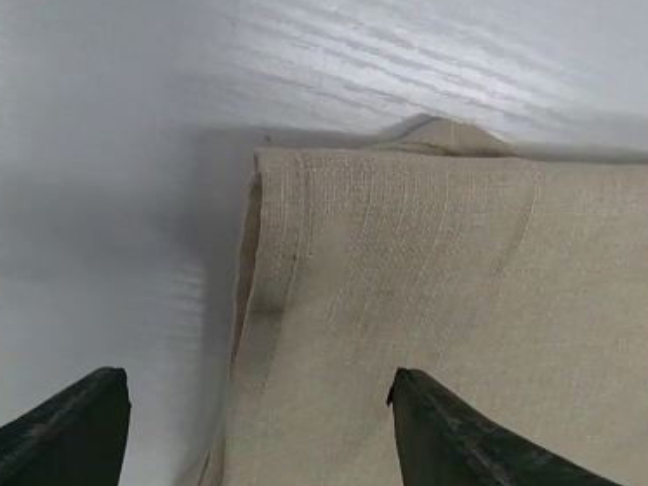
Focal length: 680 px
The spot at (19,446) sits 9.4 cm from the camera.
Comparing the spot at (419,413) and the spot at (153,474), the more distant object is the spot at (153,474).
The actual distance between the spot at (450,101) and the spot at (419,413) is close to 10.0 cm.
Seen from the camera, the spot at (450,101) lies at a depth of 19.3 cm.
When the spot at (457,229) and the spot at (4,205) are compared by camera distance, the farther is the spot at (457,229).
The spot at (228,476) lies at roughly 20.5 cm from the camera.
